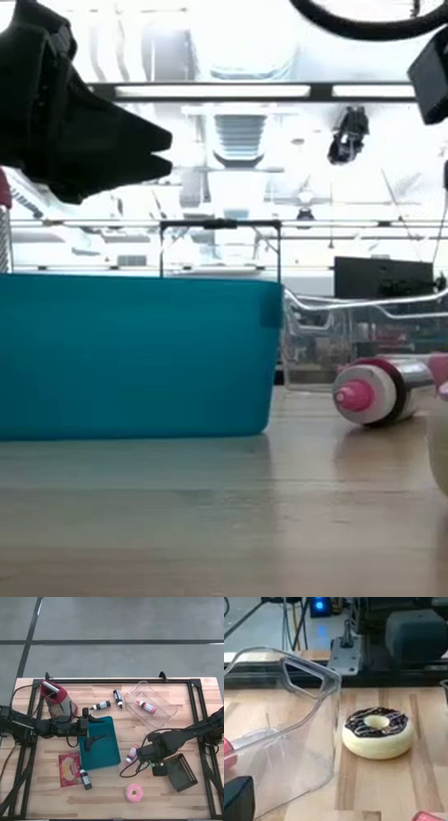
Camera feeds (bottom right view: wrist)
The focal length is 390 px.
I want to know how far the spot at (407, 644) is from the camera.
28.5 cm.
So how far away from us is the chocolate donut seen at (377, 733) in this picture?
43.0 cm.
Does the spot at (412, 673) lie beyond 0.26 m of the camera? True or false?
True.
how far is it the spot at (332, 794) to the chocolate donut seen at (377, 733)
8.8 cm.
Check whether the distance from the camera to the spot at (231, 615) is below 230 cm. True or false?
False.
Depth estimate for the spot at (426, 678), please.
60.2 cm.
